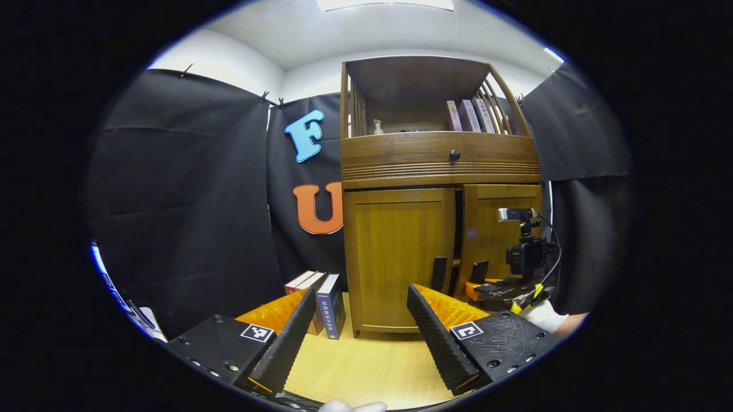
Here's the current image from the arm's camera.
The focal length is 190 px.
Query: Which has more distance from the camera: pixel (492, 259) or pixel (265, 166)?
Result: pixel (265, 166)
Query: Camera-to-pixel (494, 231) range?
Result: 0.35 meters
Query: How far away from the viewer does pixel (363, 263) sit?
Result: 0.43 meters
Query: Quick one: depth of pixel (424, 150)?
Result: 0.38 meters
Query: Could you check if pixel (390, 297) is closer to the camera than 0.2 meters? (Y/N)
Result: N
Query: At what distance from the camera does pixel (349, 146) appear?
Result: 0.42 meters
Query: Please determine how far apart pixel (265, 166) and pixel (494, 231) are.
Result: 1.07 meters
